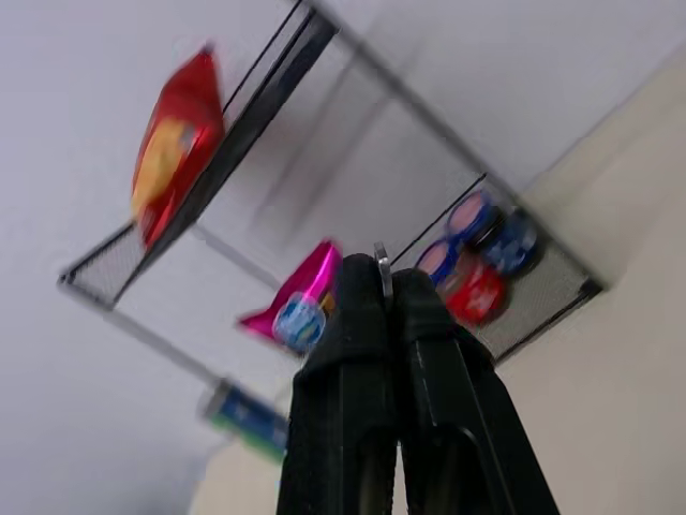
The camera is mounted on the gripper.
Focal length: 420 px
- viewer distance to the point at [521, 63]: 480 mm.
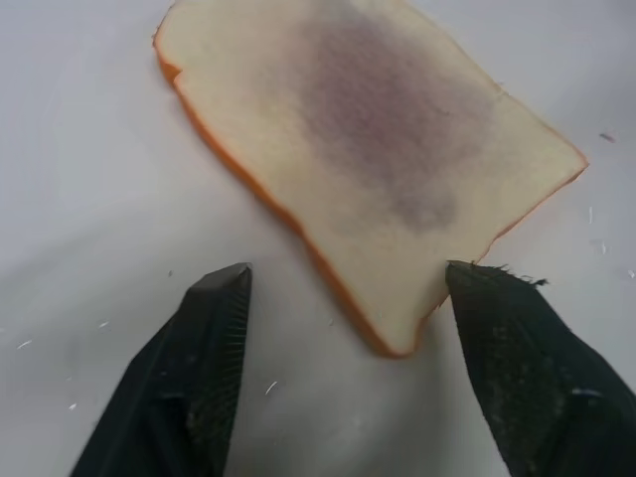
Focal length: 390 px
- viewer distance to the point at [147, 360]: 66 mm.
